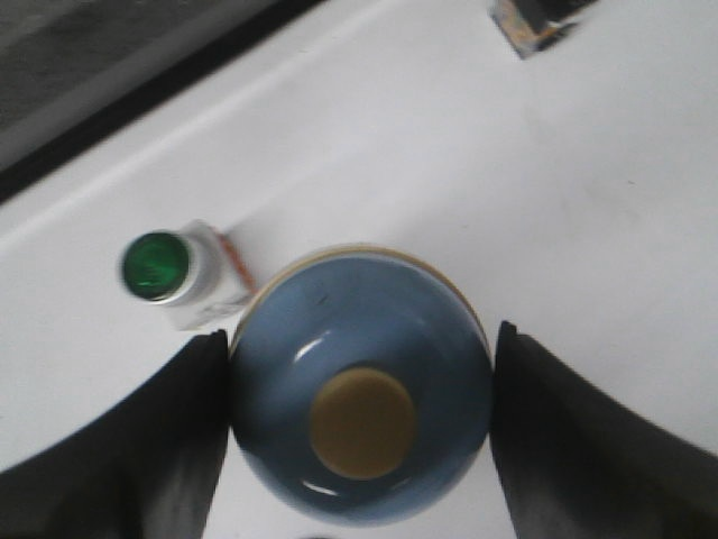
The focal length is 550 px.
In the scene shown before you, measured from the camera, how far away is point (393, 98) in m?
0.28

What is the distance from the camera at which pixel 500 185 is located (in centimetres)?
27.6

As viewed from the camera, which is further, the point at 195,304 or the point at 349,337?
the point at 195,304

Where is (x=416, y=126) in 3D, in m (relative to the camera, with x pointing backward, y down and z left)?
(-0.282, -0.061, -0.029)

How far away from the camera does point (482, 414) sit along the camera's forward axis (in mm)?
108

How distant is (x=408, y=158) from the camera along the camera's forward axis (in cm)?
27.9

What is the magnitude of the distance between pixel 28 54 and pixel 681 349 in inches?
11.74

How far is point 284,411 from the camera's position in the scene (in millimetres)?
102

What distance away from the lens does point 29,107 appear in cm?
22.0

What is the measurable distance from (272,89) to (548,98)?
14.2 centimetres

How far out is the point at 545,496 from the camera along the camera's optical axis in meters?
0.09

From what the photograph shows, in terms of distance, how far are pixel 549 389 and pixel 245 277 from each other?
0.17m

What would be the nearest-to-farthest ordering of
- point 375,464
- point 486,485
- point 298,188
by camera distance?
point 375,464 → point 486,485 → point 298,188

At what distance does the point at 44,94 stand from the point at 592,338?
25.9 centimetres

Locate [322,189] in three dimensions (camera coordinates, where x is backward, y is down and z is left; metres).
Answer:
(-0.277, -0.028, 0.019)

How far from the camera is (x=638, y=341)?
260mm

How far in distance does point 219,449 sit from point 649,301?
22.7cm

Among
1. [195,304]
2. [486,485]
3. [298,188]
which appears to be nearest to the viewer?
[195,304]

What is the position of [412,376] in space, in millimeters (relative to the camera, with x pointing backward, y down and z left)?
(-101, 24, -10)

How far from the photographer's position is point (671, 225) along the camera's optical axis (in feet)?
0.89

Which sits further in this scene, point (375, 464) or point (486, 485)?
point (486, 485)

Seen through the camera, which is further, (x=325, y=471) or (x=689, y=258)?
(x=689, y=258)

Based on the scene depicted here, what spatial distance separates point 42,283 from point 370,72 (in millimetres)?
195
